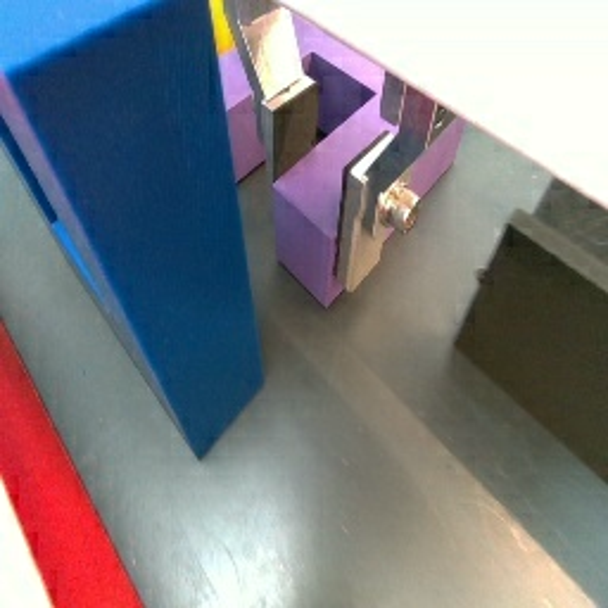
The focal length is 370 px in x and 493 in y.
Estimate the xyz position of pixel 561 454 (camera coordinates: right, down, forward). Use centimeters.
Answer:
(8.9, 3.7, 12.3)

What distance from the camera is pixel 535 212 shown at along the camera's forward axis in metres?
0.16

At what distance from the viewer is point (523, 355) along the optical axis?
0.394 ft

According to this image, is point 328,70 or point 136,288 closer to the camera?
point 136,288

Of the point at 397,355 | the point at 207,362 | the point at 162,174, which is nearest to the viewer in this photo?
the point at 162,174

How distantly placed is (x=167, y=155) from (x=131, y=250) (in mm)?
15

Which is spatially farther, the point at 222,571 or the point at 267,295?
the point at 267,295

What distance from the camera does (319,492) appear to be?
0.12 m

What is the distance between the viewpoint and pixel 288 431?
128 mm

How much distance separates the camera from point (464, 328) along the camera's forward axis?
0.440 ft

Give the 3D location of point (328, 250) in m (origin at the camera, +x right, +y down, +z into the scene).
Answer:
(0.012, -0.016, 0.144)

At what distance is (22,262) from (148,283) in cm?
13.1

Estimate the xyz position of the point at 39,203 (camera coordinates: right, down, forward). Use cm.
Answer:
(-8.6, -2.6, 12.2)

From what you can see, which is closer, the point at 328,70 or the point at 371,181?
the point at 371,181

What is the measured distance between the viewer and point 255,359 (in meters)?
0.12

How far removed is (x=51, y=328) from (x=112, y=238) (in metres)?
0.11

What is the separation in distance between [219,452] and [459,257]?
0.12m

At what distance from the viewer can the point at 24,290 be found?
0.16 m

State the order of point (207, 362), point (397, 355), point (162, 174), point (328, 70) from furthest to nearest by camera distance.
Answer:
1. point (328, 70)
2. point (397, 355)
3. point (207, 362)
4. point (162, 174)

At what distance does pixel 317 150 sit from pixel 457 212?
0.07 metres

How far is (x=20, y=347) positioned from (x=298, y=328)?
110 mm

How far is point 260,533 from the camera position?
11.4 centimetres

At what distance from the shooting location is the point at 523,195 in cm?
18.0
